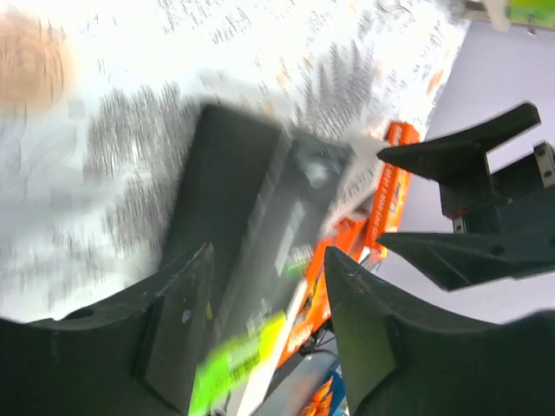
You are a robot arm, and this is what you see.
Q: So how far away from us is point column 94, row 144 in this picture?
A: About 5.5in from the camera.
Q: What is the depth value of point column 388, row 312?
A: That's 3.0in.
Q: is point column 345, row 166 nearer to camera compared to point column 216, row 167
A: no
